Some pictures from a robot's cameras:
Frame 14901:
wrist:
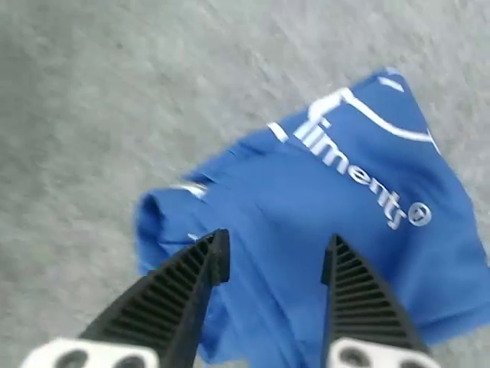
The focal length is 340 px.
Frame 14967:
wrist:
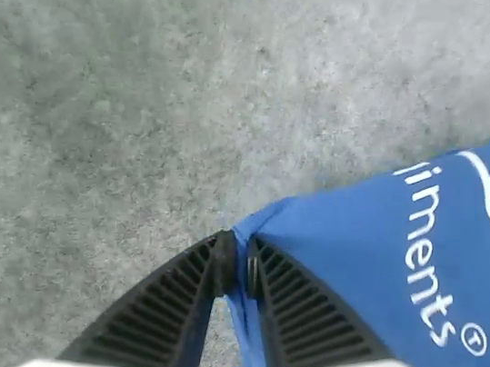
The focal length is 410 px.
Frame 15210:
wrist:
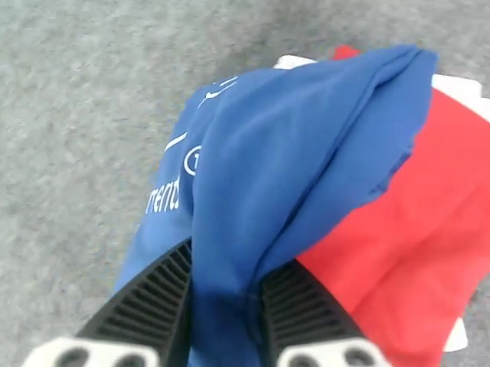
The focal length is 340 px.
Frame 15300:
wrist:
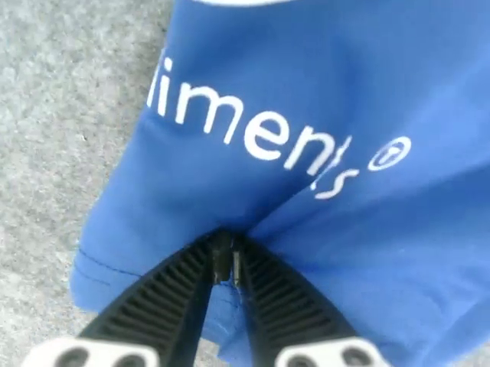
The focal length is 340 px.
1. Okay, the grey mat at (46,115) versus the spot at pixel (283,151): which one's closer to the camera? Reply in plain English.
Depth-wise, of the grey mat at (46,115) and the spot at pixel (283,151), the nearer is the spot at pixel (283,151).
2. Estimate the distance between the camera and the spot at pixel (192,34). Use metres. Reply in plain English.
The scene depth at the spot at pixel (192,34) is 0.118m.
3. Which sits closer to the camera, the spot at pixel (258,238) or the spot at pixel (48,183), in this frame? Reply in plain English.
Of the spot at pixel (258,238) and the spot at pixel (48,183), the one in front from the camera's view is the spot at pixel (258,238).
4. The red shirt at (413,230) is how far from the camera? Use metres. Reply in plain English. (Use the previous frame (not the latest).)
The red shirt at (413,230) appears at a camera distance of 0.187m.
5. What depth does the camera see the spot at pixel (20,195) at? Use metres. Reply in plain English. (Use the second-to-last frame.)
The estimated depth of the spot at pixel (20,195) from the camera is 0.298m.
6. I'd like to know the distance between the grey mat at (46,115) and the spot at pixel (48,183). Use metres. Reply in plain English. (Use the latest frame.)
From the grey mat at (46,115) to the spot at pixel (48,183) it is 0.038m.
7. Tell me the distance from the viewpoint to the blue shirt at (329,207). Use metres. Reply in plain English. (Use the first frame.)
The camera sees the blue shirt at (329,207) at a depth of 0.196m.
